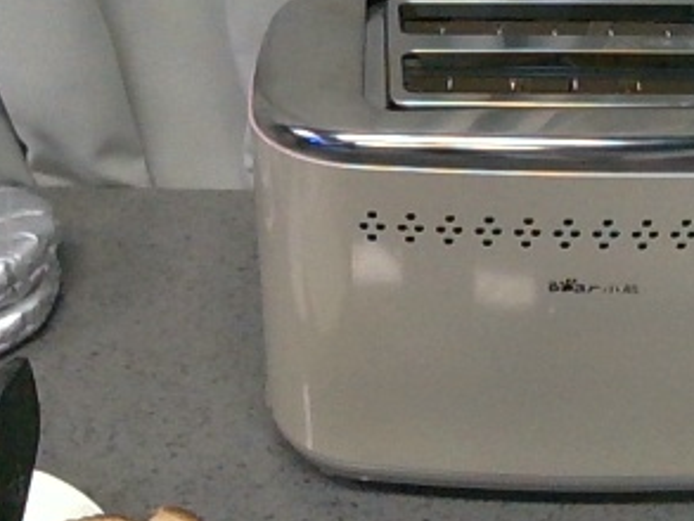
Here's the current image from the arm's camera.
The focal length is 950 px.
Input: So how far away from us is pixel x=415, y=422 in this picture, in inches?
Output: 15.5 in
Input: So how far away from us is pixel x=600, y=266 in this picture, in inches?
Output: 13.4 in
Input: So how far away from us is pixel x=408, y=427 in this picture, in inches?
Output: 15.6 in
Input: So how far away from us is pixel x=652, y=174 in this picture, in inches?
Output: 12.5 in
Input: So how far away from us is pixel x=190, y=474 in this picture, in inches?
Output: 17.1 in
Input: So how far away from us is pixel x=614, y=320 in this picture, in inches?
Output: 14.0 in
